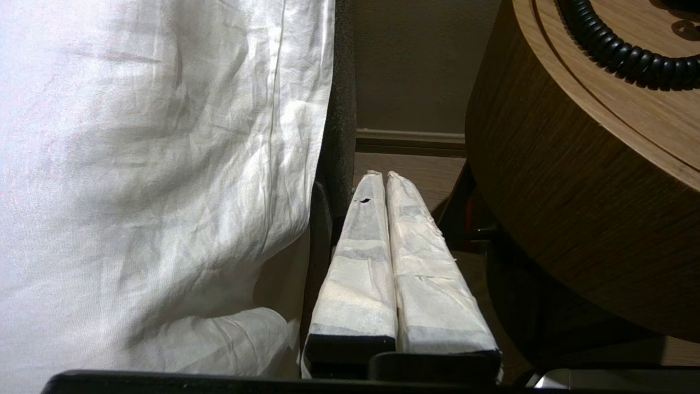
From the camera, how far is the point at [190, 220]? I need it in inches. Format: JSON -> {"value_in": 6.8}
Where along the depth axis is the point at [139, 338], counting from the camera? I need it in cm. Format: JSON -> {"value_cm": 14.3}
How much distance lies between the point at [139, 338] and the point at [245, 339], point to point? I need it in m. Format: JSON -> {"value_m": 0.071}
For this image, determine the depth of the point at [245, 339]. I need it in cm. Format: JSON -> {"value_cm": 20.5}
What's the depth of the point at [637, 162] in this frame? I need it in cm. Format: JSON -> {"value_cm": 19.3}
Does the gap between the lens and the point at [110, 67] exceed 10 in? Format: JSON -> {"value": false}
